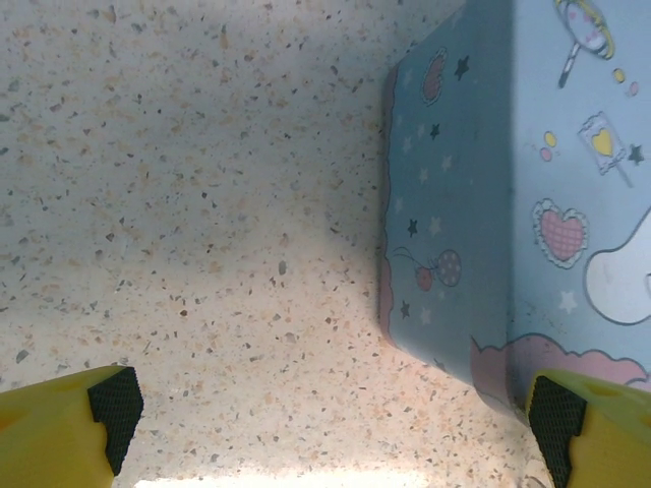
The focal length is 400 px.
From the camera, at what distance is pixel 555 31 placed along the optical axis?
0.342 ft

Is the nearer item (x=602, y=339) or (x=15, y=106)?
(x=602, y=339)

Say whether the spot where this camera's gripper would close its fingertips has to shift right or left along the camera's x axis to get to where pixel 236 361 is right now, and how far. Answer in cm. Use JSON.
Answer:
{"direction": "left", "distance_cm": 3.6}

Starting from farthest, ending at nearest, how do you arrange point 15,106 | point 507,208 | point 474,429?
point 474,429 → point 15,106 → point 507,208

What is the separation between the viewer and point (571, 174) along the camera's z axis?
10.4 cm

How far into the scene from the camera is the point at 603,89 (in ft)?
0.355

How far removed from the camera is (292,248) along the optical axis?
6.36 inches

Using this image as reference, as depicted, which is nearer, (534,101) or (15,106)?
(534,101)

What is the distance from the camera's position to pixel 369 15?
0.566 feet

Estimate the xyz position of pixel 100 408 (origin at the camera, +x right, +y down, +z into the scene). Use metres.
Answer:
(-0.046, 0.034, 0.080)

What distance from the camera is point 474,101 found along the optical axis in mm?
114

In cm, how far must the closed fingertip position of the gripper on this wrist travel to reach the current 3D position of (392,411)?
9.3

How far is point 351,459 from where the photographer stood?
16.7cm

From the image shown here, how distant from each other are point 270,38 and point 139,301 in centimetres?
11.6

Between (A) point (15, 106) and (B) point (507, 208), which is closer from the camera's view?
(B) point (507, 208)

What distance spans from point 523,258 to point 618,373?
44 millimetres

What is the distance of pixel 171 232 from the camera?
0.149m

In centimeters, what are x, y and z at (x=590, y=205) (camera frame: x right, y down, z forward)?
(7.2, -1.0, 10.6)

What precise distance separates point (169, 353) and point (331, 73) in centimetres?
13.0

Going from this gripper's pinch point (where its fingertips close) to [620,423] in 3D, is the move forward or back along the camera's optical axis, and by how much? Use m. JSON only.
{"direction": "back", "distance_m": 0.028}

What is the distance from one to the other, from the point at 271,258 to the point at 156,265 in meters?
0.043

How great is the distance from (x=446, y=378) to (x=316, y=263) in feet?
0.266

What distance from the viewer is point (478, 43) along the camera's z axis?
114 millimetres

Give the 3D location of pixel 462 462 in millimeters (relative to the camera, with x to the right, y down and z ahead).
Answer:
(64, 101, 182)

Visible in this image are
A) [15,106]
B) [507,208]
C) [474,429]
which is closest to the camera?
[507,208]

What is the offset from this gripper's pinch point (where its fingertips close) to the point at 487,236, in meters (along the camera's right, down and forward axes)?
(0.042, -0.036, 0.013)

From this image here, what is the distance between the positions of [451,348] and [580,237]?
47 millimetres
